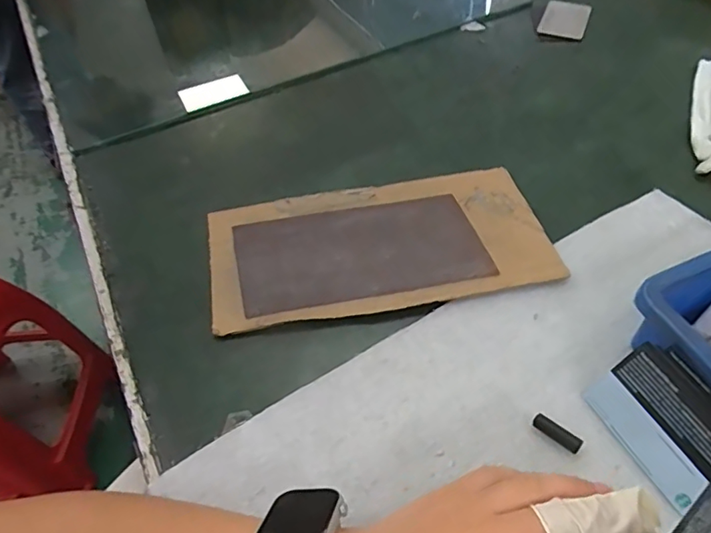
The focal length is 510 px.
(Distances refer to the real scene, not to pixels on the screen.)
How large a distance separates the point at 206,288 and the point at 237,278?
26 millimetres

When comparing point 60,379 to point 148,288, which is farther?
point 60,379

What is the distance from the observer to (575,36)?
0.633m

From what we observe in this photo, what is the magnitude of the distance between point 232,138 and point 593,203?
0.351 metres

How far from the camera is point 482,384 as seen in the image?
35.5 centimetres

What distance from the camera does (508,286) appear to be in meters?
0.396

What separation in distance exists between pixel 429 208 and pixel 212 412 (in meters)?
0.247

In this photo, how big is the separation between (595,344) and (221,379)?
0.876 feet

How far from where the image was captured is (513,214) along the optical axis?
0.444 meters

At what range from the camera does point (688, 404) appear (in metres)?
0.299

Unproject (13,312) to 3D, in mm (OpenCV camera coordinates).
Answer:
(-571, 76, 850)

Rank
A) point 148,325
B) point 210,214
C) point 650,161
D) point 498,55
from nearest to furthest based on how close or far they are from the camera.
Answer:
point 148,325, point 210,214, point 650,161, point 498,55

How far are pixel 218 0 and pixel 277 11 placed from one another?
97mm

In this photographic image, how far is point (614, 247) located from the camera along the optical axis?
1.384ft

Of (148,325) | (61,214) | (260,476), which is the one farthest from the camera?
(61,214)

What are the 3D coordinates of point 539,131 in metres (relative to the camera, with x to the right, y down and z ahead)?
(0.189, -0.139, 0.523)

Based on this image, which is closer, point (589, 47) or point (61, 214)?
point (589, 47)

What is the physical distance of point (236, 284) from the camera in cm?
40.1

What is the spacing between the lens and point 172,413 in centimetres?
34.6

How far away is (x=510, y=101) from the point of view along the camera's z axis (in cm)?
55.6

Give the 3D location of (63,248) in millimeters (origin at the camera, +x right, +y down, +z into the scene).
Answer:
(-785, -49, 1365)

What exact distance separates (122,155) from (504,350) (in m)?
0.400
